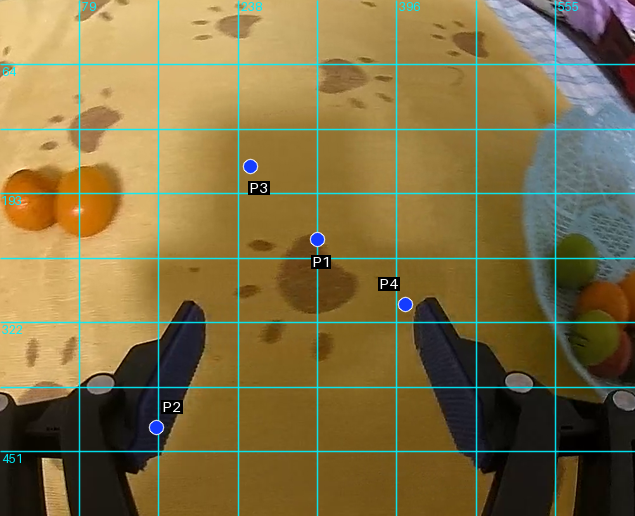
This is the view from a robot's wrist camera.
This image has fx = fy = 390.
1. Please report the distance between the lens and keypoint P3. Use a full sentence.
From the look of it, keypoint P3 is 0.229 m from the camera.
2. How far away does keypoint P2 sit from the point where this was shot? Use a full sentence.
In this image, the depth of keypoint P2 is roughly 0.078 m.
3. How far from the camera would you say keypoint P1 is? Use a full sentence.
The distance between the camera and keypoint P1 comes out to 0.212 m.
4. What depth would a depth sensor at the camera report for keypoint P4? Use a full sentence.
From the look of it, keypoint P4 is 0.200 m from the camera.
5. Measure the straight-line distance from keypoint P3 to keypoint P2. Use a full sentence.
The vector from keypoint P3 to keypoint P2 has a length of 0.178 m.
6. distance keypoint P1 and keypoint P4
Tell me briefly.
Straight-line distance, keypoint P1 to keypoint P4: 0.059 m.
